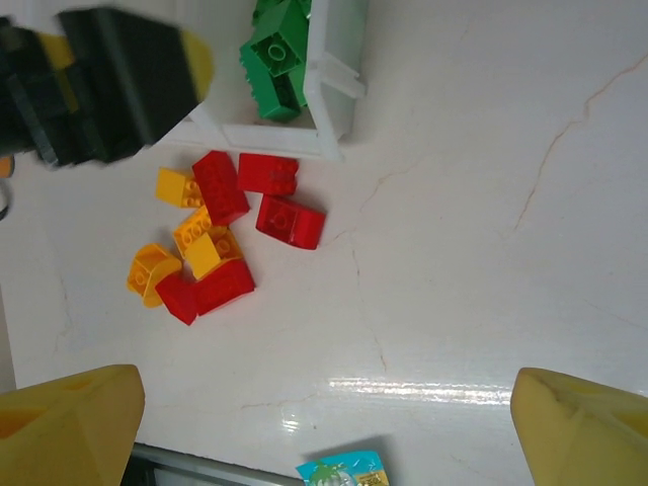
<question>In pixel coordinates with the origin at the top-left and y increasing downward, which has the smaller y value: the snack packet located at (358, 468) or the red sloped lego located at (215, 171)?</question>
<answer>the red sloped lego</answer>
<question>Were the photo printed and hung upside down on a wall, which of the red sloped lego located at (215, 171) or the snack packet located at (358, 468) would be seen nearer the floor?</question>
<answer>the red sloped lego</answer>
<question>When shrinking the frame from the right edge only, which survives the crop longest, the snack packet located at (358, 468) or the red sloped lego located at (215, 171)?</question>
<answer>the red sloped lego</answer>
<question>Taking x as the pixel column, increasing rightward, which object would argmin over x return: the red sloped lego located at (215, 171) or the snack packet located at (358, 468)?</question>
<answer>the red sloped lego</answer>
